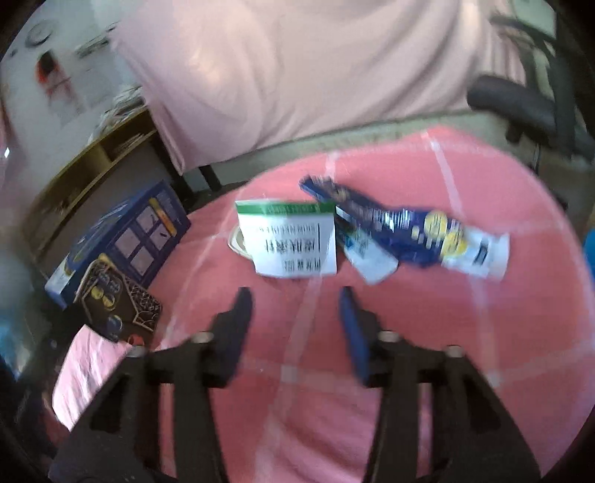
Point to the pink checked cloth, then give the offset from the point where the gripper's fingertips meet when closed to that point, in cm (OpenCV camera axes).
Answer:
(427, 334), offset (6.7, 1.4, -3.4)

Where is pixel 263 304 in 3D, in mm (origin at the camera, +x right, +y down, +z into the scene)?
(-19, 43, 140)

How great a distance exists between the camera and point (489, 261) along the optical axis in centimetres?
9.6

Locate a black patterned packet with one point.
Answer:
[119,297]

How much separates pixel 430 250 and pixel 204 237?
0.20m

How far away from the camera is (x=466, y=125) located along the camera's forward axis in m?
0.75

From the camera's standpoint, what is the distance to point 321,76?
78.2 cm

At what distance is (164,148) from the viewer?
1258 mm

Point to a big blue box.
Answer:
[123, 237]

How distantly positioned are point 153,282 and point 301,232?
0.17 meters

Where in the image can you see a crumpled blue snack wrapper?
[409,230]

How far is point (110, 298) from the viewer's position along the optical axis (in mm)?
156

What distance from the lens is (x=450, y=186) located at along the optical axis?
0.15 m

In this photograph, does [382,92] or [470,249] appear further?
[382,92]

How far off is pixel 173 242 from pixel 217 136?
1.01 meters

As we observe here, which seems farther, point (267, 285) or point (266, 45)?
point (266, 45)

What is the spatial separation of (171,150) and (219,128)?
0.915 feet

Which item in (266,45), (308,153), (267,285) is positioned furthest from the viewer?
(308,153)

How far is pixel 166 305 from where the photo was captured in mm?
165

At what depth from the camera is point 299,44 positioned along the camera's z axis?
690mm

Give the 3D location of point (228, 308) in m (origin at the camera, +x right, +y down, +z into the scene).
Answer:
(-0.044, 0.048, 0.145)
